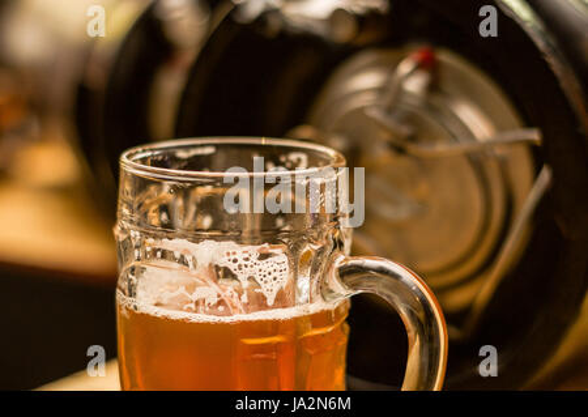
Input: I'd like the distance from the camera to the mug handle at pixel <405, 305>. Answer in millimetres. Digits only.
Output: 416
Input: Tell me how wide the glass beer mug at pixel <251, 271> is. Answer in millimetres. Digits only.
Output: 142
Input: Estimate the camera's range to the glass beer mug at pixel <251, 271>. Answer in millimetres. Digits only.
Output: 426
